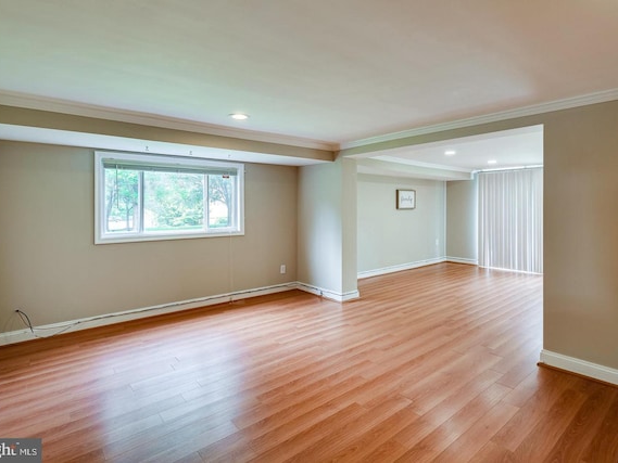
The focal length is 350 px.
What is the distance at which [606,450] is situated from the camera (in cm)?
196

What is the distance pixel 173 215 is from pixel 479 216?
6597mm

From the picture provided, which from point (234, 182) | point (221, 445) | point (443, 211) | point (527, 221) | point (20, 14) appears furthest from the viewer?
point (443, 211)

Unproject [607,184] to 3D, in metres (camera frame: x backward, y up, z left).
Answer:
(-2.71, 0.36, -2.33)

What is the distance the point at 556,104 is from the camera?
2910mm

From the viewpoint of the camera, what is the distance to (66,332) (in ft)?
12.7

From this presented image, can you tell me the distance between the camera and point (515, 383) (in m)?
2.72

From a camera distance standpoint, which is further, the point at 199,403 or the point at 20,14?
the point at 199,403

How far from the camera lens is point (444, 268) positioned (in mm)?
7837

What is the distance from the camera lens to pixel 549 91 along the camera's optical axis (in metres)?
2.67

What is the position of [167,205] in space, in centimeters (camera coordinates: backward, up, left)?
(-464, 34, 185)

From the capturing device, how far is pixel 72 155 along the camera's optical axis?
389cm

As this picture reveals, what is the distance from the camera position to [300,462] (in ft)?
6.19

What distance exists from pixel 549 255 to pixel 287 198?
3.67 m

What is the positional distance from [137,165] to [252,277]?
2.23 m

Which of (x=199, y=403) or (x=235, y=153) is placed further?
(x=235, y=153)

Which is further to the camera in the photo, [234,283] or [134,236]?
[234,283]

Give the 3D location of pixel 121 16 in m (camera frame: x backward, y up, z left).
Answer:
(-1.67, 1.02, 0.89)

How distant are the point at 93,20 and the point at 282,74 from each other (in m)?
1.09

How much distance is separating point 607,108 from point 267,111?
9.07ft

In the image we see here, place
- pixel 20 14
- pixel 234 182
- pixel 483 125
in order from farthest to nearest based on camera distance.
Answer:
pixel 234 182 → pixel 483 125 → pixel 20 14

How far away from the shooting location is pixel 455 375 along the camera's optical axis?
9.36 ft

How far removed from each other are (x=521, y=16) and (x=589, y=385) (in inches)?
107
